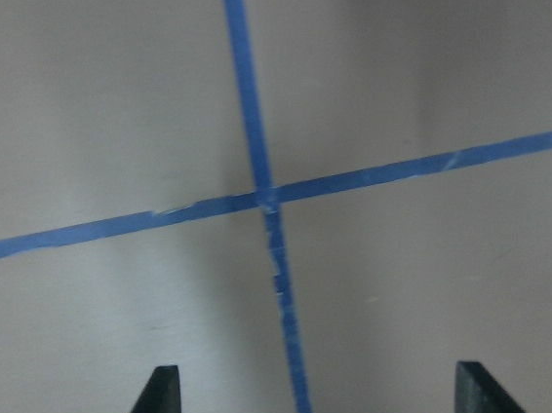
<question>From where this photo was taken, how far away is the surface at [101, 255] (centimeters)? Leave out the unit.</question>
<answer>26</answer>
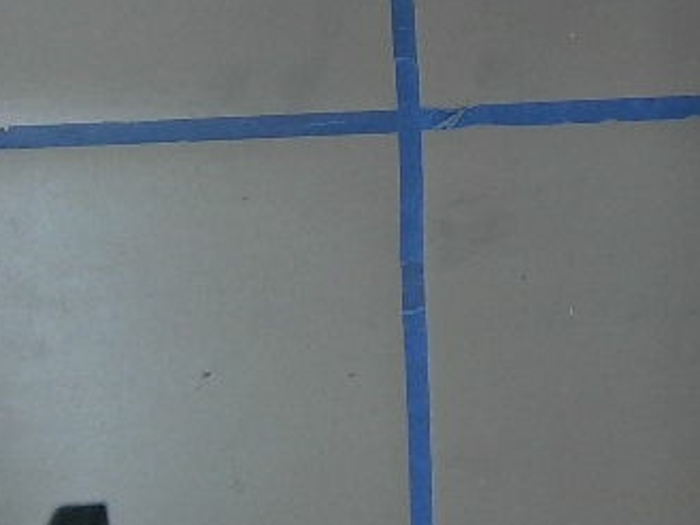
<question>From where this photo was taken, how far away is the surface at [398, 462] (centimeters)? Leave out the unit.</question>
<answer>45</answer>
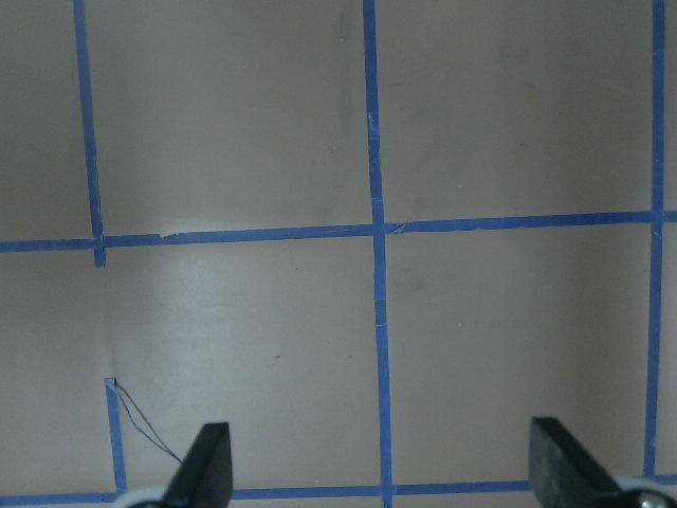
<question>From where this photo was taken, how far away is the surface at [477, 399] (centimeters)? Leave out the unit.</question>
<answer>44</answer>
